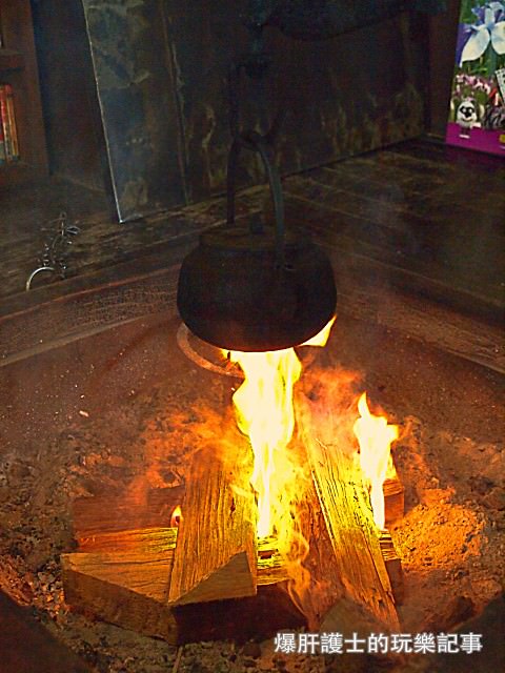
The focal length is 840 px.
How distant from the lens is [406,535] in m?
1.75

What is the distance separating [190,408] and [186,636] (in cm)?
78

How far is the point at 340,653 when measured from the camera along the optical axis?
130cm

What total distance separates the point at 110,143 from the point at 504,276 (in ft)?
4.53

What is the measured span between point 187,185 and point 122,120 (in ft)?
1.12

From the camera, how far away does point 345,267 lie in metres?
2.41

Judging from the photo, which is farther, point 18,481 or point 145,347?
point 145,347

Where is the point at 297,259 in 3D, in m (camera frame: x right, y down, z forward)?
(0.07, -0.13, 1.40)

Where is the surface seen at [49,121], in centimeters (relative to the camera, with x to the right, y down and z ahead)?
(-89, -94, 369)

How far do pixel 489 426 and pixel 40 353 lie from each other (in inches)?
41.8

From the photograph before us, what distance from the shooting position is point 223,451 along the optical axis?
187cm

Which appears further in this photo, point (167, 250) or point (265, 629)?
point (167, 250)

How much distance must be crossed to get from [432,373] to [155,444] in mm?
706

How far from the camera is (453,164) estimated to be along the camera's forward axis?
347 centimetres

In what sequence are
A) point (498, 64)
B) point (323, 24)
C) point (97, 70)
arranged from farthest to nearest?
point (498, 64), point (97, 70), point (323, 24)

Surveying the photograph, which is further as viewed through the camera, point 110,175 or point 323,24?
point 110,175

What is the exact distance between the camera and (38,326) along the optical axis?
2.07 meters

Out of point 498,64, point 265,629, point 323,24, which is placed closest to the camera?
point 265,629

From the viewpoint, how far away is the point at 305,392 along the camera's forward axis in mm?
2188

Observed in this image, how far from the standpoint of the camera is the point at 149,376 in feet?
7.18

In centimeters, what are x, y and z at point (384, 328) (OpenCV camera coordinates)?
(34, -2, 219)

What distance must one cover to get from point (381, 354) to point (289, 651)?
3.09 feet

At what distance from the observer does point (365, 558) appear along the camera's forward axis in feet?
4.98
